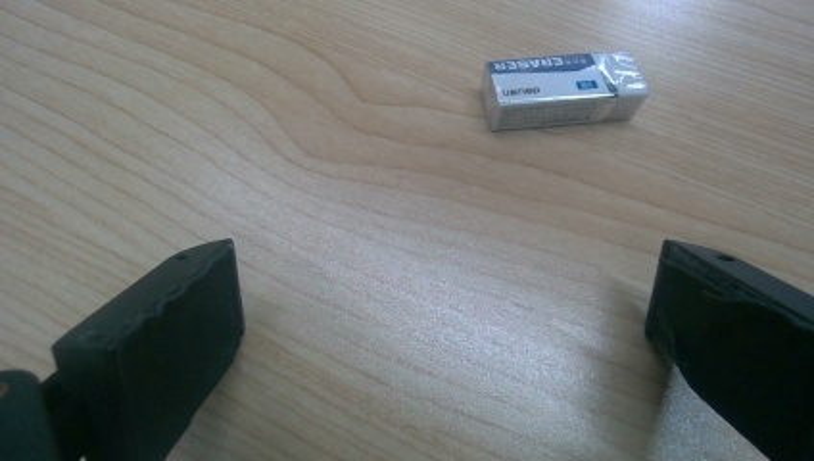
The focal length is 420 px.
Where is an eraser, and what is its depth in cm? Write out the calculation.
Pixel: (565, 89)
Endpoints: (482, 97), (645, 83)
Size in pixels = sqrt((645 - 482)^2 + (97 - 83)^2) = 164 px
True size: about 4.5 cm
Depth = focal length * true size / size in pixels = 420 * 4.5 / 164 = 11.5 cm
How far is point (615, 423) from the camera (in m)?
0.087
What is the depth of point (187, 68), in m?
0.134
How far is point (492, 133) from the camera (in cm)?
12.1
